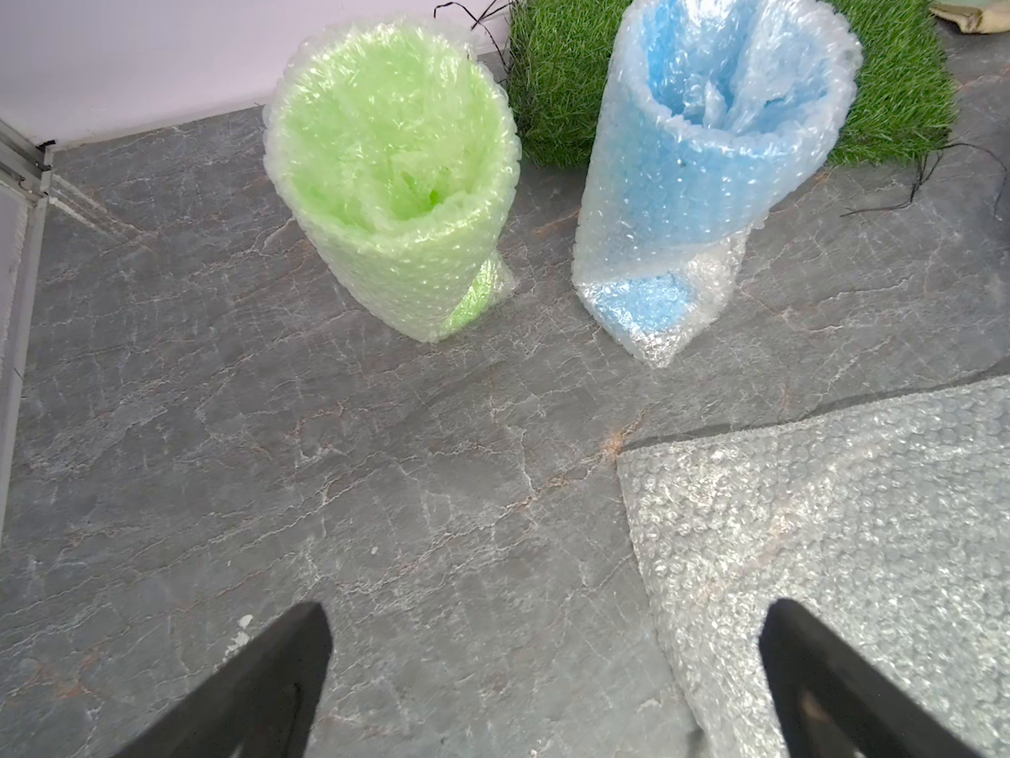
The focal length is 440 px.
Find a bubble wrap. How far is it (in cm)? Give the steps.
Position in the image: (729, 92)
Opposite edges: (593, 149), (792, 189)
Size in pixels = √((792 - 593)² + (189 - 149)²) = 203 px
Physical size ≈ 8.4 cm
Distance from the camera = focal length × physical size / size in pixels = 440 × 8.4 / 203 = 18.2 cm
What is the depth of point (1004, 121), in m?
0.37
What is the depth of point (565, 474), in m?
0.30
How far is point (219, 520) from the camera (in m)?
0.30
